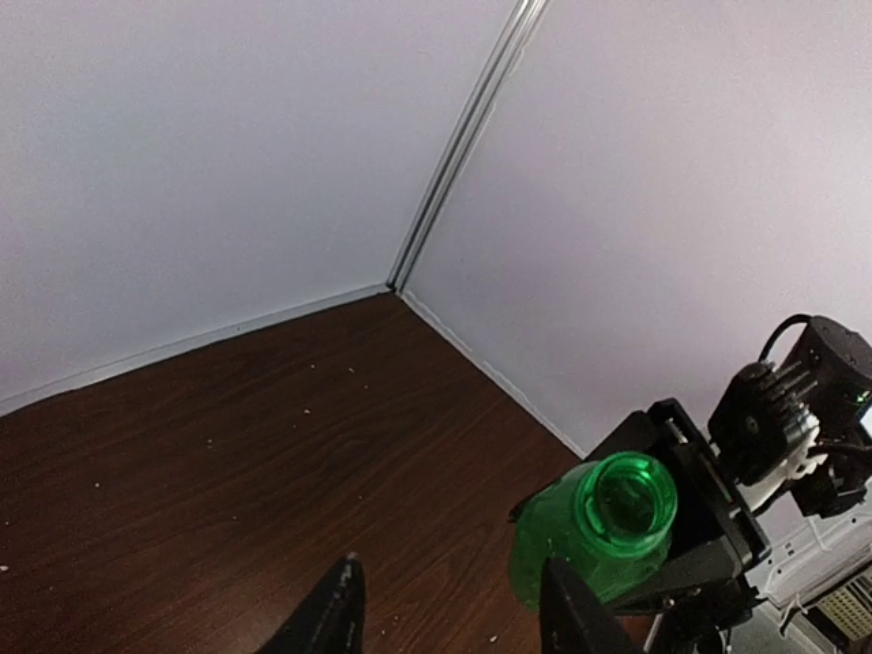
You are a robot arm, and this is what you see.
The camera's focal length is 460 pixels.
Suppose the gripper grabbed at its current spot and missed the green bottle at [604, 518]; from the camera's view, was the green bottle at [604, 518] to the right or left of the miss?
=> right
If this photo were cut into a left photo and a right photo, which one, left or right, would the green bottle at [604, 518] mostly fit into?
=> right
